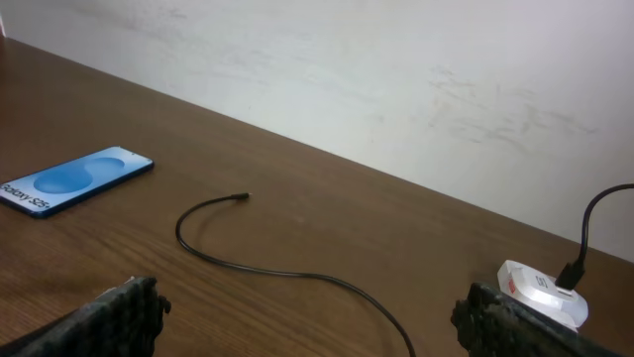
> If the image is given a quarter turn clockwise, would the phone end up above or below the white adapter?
above
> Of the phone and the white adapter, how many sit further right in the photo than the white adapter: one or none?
none
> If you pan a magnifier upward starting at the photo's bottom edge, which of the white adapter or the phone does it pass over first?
the white adapter
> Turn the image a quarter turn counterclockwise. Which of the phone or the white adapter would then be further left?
the phone
